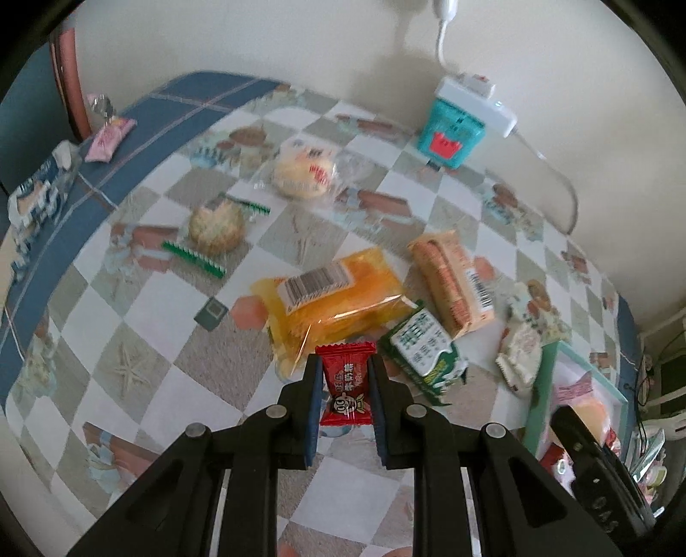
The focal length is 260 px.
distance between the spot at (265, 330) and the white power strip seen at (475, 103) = 14 inches
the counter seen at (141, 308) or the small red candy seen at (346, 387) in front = the small red candy
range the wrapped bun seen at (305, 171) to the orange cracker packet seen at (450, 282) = 6 inches
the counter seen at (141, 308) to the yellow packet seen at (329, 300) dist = 6 inches
